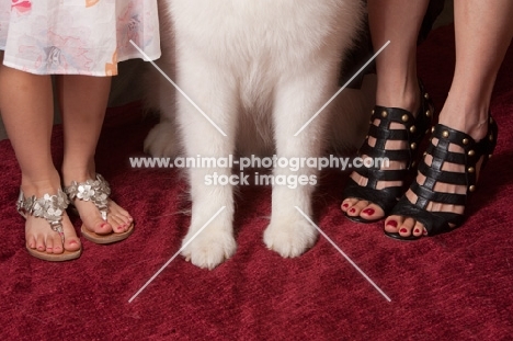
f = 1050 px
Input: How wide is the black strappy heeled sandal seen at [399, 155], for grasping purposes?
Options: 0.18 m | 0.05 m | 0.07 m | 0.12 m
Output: 0.07 m
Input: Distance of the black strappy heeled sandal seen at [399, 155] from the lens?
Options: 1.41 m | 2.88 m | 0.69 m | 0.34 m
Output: 1.41 m
